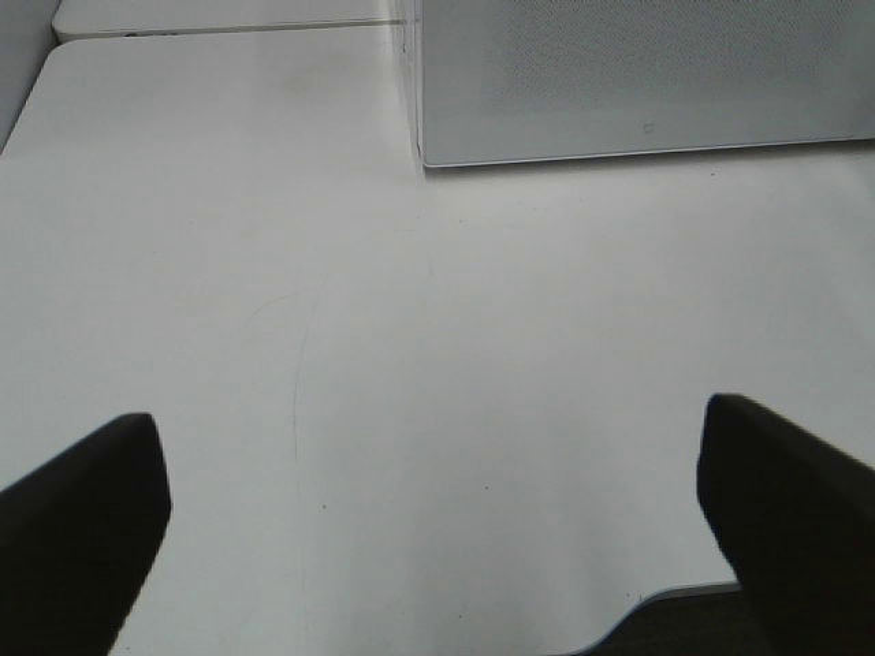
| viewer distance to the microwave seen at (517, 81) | 19.1 inches |
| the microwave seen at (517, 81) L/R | right |
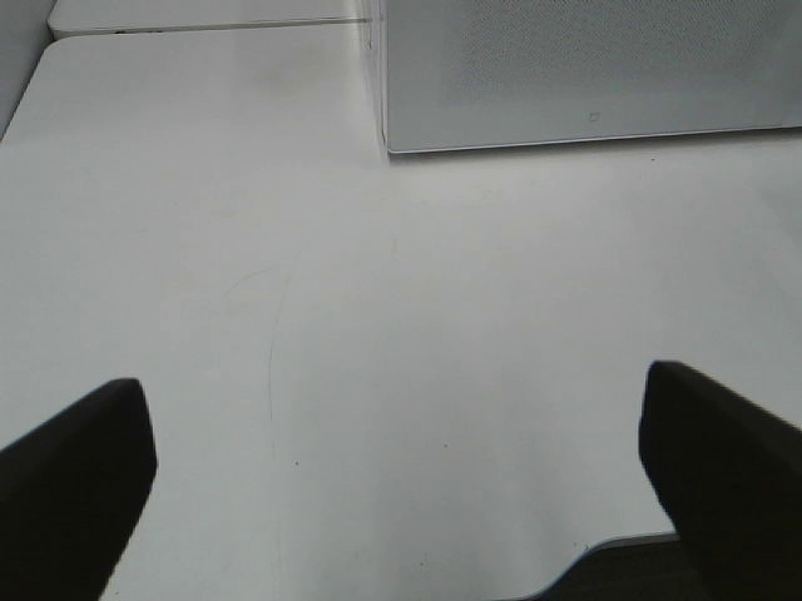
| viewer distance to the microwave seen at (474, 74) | 19.1 inches |
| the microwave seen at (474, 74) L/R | right |
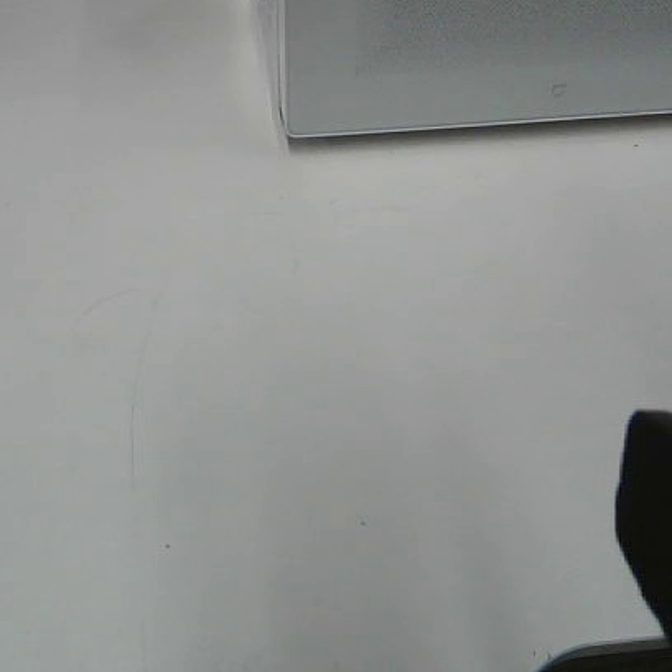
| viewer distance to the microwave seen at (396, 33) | 19.1 inches |
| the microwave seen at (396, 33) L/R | right |
